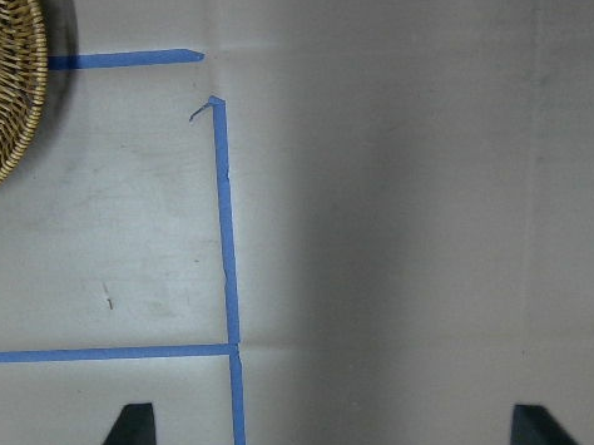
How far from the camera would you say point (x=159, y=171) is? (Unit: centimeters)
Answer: About 44.7 centimeters.
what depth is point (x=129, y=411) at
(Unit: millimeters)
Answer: That's 137 millimeters.
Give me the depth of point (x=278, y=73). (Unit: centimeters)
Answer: It's 43.1 centimeters away.
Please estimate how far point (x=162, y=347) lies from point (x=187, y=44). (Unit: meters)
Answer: Around 0.241 meters, point to point.
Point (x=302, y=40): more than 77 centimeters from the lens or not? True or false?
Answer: false
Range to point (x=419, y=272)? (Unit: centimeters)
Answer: 46.3 centimeters from the camera.
